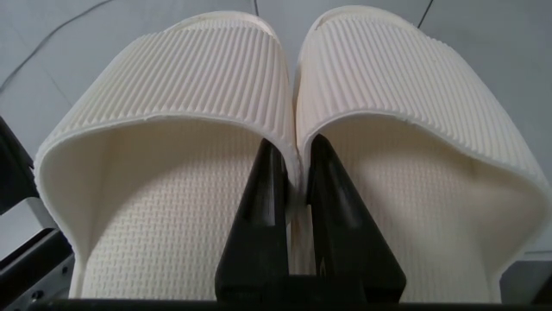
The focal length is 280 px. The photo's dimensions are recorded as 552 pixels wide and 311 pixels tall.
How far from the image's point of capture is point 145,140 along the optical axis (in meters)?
0.12

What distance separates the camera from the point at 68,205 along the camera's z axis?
0.12 meters

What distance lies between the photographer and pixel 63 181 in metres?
0.11

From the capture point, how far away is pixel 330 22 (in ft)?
0.51

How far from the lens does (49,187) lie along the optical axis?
107mm

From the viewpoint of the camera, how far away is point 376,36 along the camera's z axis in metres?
0.14
